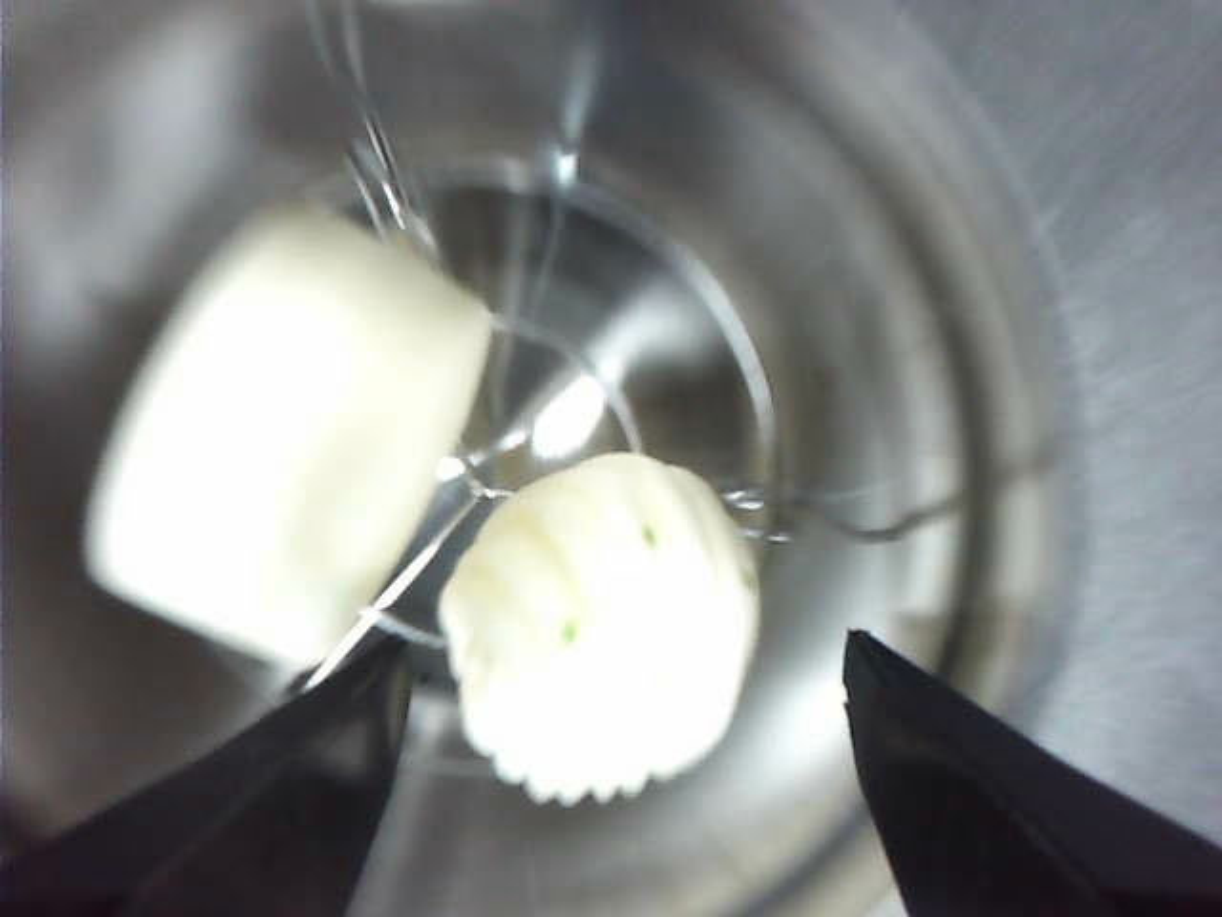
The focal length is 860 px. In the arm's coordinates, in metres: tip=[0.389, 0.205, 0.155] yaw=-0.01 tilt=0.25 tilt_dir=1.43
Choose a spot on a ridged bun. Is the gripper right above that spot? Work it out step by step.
Ridged bun: at (600, 621)
Going straight down, the gripper lands at: (631, 649)
Gap right in the picture: about -0.005 m
Gap up in the picture: about 0.004 m
Picture right, in the arm's axes = (cos(yaw), sin(yaw)) = (cos(-0.01), sin(-0.01)) = (1.000, -0.010)
Picture up, in the arm's axes = (-sin(yaw), cos(yaw)) = (0.010, 1.000)
Move = gap right * picture right + gap up * picture up = -0.005 * (1.000, -0.010) + 0.004 * (0.010, 1.000) = (-0.005, 0.004) m
Target = tip + move = (0.389, 0.205) + (-0.005, 0.004) = (0.384, 0.209) m
Distance to move = sqrt((-0.005)^2 + 0.004^2) = 0.006 m
Lined up (within 0.02 m)? 0.006 < 0.02, so yes
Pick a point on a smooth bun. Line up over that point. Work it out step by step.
Smooth bun: at (287, 428)
Going straight down, the gripper lands at: (631, 649)
Gap right in the picture: about -0.046 m
Gap up in the picture: about 0.034 m
Picture right, in the arm's axes = (cos(yaw), sin(yaw)) = (cos(-0.01), sin(-0.01)) = (1.000, -0.010)
Picture up, in the arm's axes = (-sin(yaw), cos(yaw)) = (0.010, 1.000)
Move = gap right * picture right + gap up * picture up = -0.046 * (1.000, -0.010) + 0.034 * (0.010, 1.000) = (-0.046, 0.034) m
Target = tip + move = (0.389, 0.205) + (-0.046, 0.034) = (0.343, 0.239) m
Distance to move = sqrt((-0.046)^2 + 0.034^2) = 0.057 m
Lined up before the move (within 0.02 m)? 0.057 >= 0.02, so no
